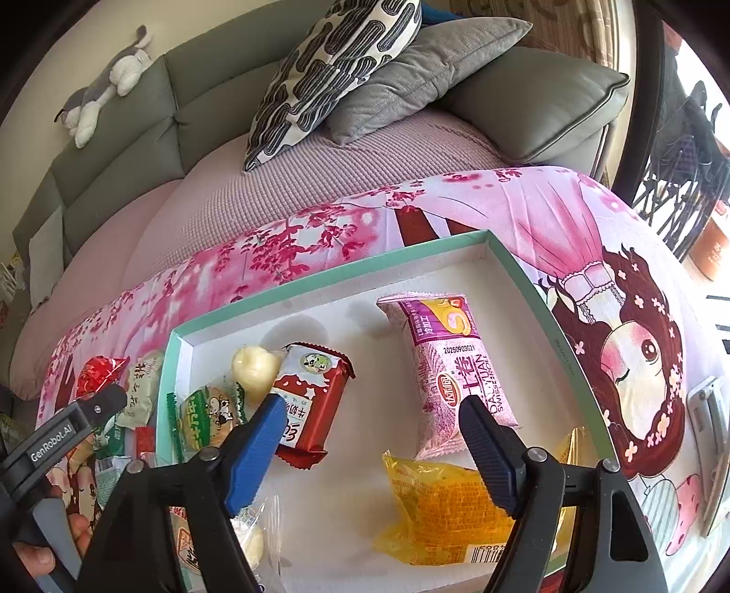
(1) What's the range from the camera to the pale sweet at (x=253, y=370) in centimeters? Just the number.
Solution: 16.6
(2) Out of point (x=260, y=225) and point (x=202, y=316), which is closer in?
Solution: point (x=202, y=316)
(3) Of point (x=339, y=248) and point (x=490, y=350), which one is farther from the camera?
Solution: point (x=339, y=248)
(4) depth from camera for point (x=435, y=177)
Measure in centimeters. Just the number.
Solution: 30.1
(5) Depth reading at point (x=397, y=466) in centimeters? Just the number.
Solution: 12.0
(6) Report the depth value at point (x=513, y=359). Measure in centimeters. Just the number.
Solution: 17.1
